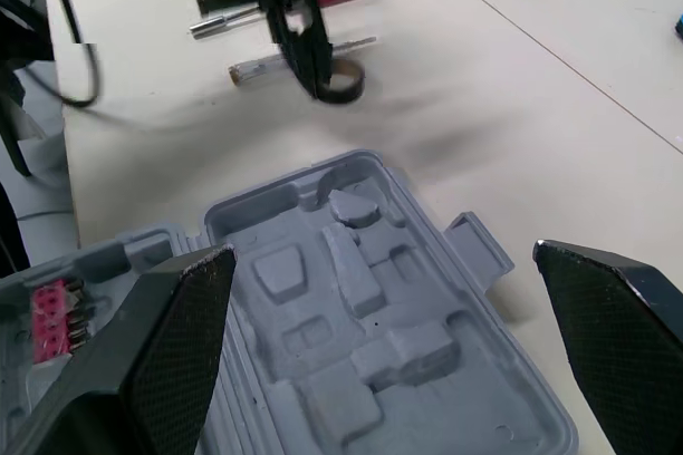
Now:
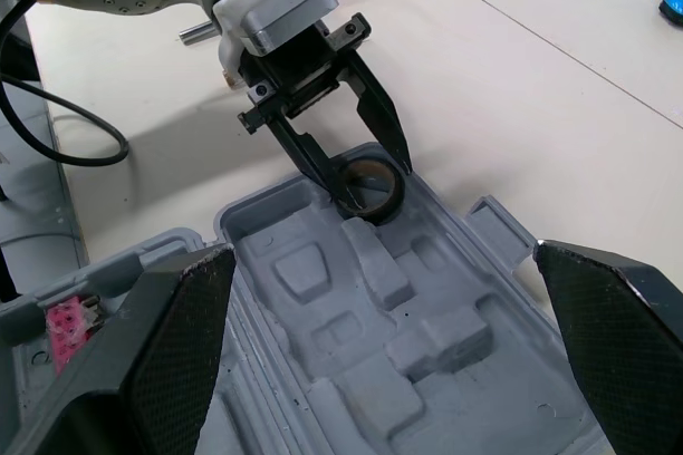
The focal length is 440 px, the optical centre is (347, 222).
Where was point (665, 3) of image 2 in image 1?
[682, 24]
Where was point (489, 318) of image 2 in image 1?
[458, 334]
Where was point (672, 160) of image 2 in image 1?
[668, 186]
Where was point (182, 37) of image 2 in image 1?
[192, 31]
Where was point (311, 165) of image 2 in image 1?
moved
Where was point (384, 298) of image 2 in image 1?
[354, 305]
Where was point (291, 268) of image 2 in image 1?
[270, 268]
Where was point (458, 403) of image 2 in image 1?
[415, 416]
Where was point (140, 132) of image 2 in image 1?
[142, 122]
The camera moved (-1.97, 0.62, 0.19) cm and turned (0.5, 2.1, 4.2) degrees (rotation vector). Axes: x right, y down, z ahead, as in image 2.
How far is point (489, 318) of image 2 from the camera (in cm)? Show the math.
Same point in image 1: (458, 334)
Lens distortion: small
With the camera's turn undone = (458, 334) rotated by (-0.5, -2.1, -4.2) degrees = (449, 329)
Parallax in x = 449 − 489 = -40 px
Pixels from centre = 449 − 347 = 102 px
Depth = (focal length × move right − pixels from centre × move ahead) ÷ parallax = (440 × (-1.97) − 102 × 0.19) ÷ (-40) = (-866.8 − 19.38) ÷ (-40) = -886.18 ÷ (-40) = 22.2 cm
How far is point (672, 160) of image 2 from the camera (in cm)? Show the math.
Same point in image 1: (668, 186)
Lens distortion: small
With the camera's turn undone = (668, 186) rotated by (-0.5, -2.1, -4.2) degrees = (640, 169)
Parallax in x = 640 − 672 = -32 px
Pixels from centre = 640 − 347 = 293 px
Depth = (focal length × move right − pixels from centre × move ahead) ÷ parallax = (440 × (-1.97) − 293 × 0.19) ÷ (-32) = (-866.8 − 55.67) ÷ (-32) = -922.47 ÷ (-32) = 28.8 cm
